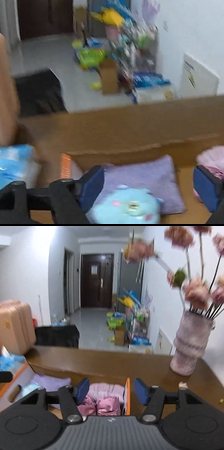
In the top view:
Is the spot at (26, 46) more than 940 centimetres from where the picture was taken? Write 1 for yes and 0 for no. 0
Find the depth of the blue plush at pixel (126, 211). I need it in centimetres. 26.7 centimetres
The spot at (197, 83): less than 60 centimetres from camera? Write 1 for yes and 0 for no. 0
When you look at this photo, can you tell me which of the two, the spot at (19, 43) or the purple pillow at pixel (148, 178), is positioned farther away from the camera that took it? the spot at (19, 43)
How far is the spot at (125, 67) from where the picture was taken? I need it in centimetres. 218.9 centimetres
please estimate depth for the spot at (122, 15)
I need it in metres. 2.356 metres
